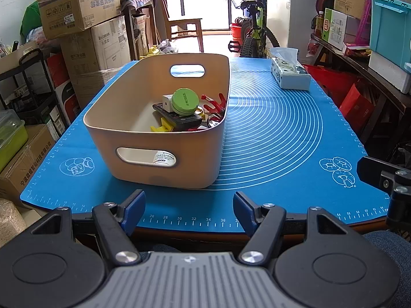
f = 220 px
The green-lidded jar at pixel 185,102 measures five centimetres across.
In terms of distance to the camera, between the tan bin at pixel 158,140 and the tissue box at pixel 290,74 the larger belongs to the tissue box.
